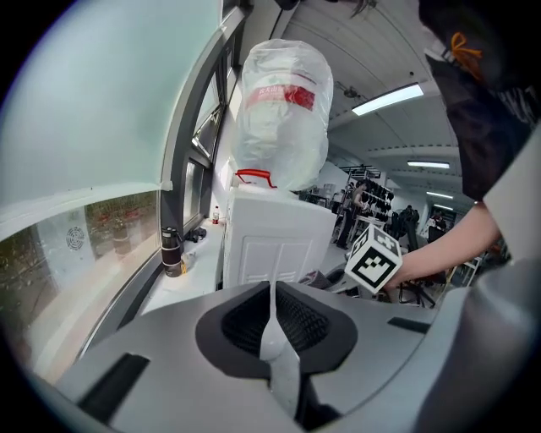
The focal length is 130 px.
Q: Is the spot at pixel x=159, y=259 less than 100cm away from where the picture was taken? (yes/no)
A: Yes
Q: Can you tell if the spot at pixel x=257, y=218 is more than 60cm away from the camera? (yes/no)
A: No
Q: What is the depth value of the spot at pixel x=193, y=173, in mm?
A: Roughly 1294mm
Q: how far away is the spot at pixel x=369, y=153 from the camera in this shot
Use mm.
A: Roughly 3190mm
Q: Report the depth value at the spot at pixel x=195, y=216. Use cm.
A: Roughly 137.5cm
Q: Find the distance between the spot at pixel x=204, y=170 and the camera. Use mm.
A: Roughly 1382mm
